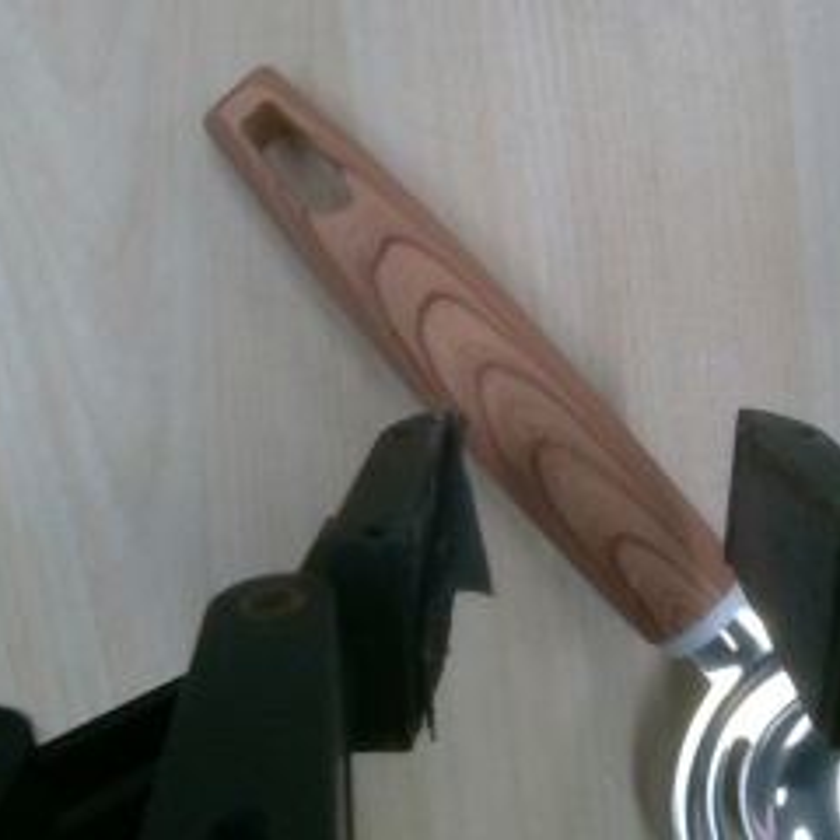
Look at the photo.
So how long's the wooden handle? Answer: Roughly 0.122 m at its longest.
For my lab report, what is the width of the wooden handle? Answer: Somewhere near 0.023 m.
